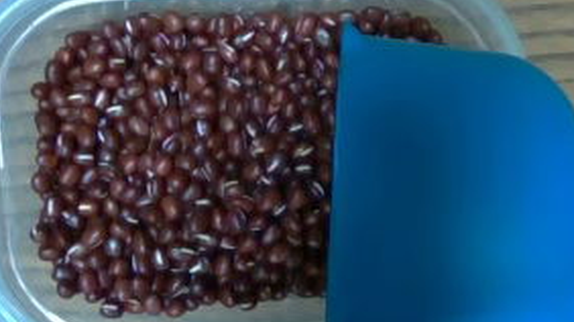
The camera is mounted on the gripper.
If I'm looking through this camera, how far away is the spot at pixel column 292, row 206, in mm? The depth is 208 mm.
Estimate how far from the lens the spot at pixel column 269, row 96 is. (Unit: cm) 20.9 cm or so.
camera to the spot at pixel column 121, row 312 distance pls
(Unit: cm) I'd say 20.5 cm.
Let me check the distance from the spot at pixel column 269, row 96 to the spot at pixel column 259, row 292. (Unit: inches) It's about 2.4 in.
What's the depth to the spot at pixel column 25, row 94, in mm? 201 mm or so.
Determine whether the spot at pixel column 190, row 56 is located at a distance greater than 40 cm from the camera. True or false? false
